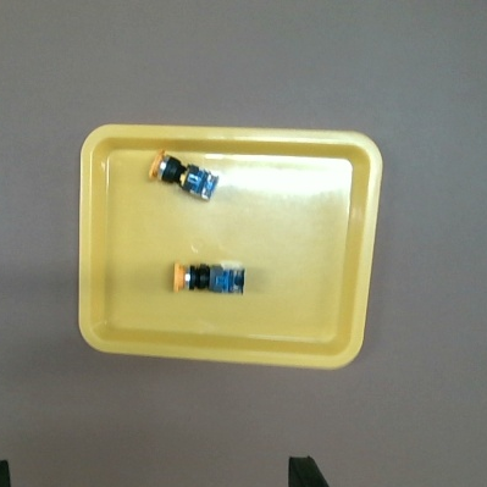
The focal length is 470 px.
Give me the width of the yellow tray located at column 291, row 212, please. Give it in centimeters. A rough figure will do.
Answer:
33 cm
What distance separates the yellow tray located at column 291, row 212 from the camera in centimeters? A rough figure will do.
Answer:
55 cm
